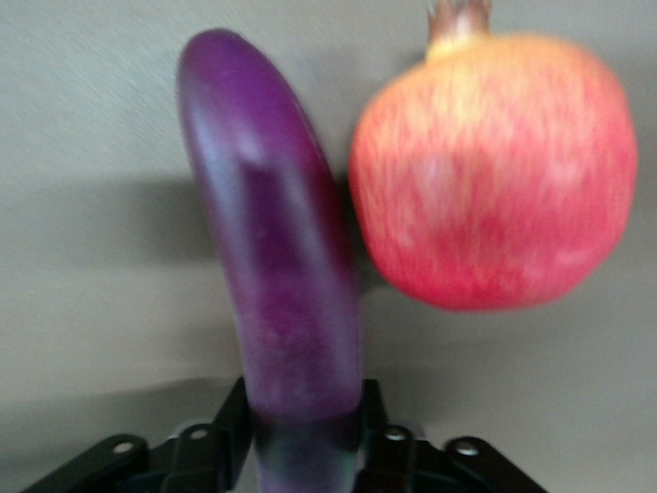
Tell me how far into the scene the eggplant located at (277,289) sits, measured from the camera. 10.8 cm
Can you tell how far the red-orange fruit located at (493,175) is from the camera? 8.8 cm
What is the depth value of point (421,29)? 14.1 cm
What depth would a depth sensor at the camera report for point (171,122)? 13.0 cm
Please estimate how far the red-orange fruit located at (493,175) lies from the eggplant located at (277,289). 6.1 cm
